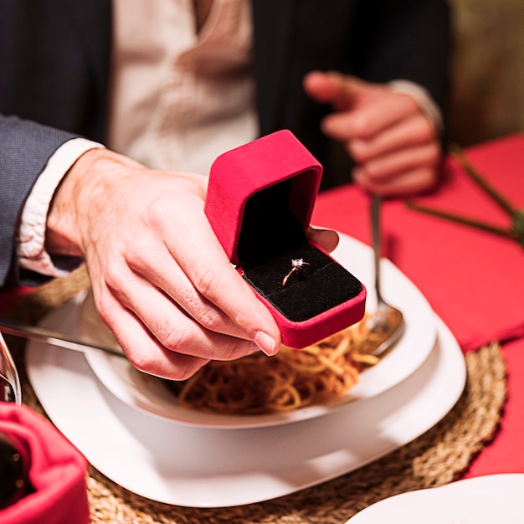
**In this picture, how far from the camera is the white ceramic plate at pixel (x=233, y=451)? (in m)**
0.563

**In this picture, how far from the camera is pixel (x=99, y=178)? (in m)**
0.596

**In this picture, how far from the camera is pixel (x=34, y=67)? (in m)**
0.814

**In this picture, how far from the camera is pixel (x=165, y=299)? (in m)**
0.533

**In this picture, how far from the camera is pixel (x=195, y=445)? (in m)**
0.566

